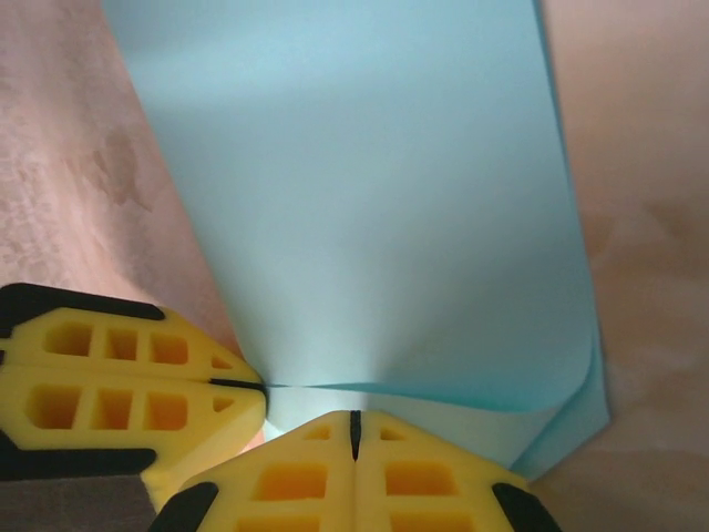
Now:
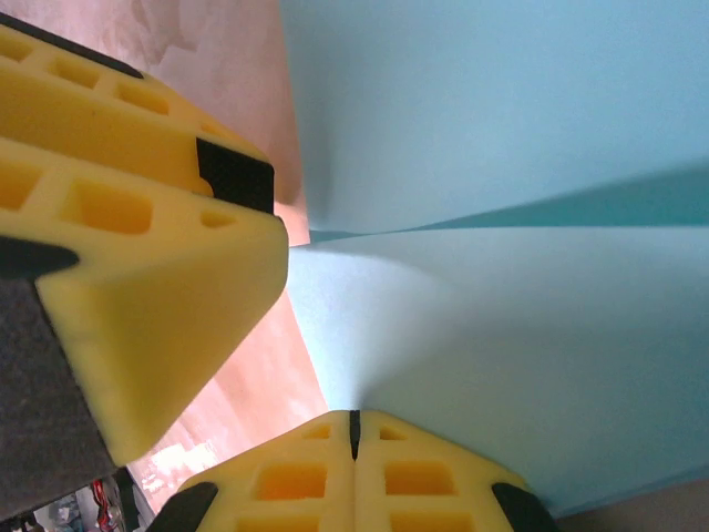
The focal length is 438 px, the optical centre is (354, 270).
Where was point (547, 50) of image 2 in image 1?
[364, 313]
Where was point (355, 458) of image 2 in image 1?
on the gripper
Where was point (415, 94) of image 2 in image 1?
[301, 307]
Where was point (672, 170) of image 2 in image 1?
[425, 393]
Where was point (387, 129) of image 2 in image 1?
[287, 319]
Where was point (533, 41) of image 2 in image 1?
[356, 306]
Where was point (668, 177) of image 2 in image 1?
[423, 396]
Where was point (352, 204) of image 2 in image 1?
[272, 355]
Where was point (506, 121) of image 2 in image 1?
[350, 341]
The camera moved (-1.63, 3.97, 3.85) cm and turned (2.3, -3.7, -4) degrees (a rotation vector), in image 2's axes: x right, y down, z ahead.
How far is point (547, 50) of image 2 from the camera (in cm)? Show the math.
Same point in image 1: (364, 313)
Lens distortion: small
Without the rotation = (364, 313) rotated by (-2.3, 3.7, 4) degrees = (389, 333)
Shift in y = 333 − 50 = 283 px
Pixels from centre = 333 − 270 = 63 px
Depth = (focal length × move down − pixels from centre × move ahead) / shift = (438 × 3.97 − 63 × 3.85) / 283 = (1738.86 − 242.55) / 283 = 1496.31 / 283 = 5.3 cm
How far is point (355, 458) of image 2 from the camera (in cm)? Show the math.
Same point in image 1: it moves with the camera, so can't triangulate
Estimated depth ≈ 7.1 cm
